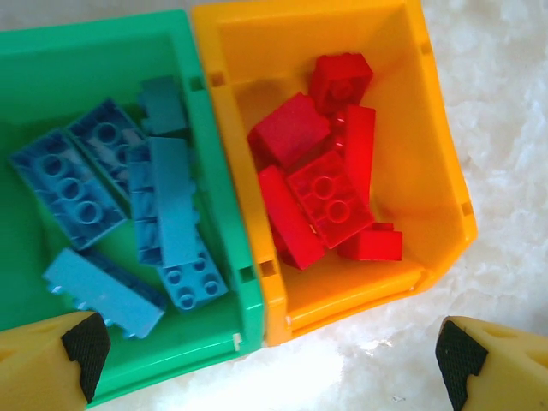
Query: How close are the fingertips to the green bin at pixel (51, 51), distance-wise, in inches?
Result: About 5.7 inches.
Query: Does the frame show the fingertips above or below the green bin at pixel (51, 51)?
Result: Below.
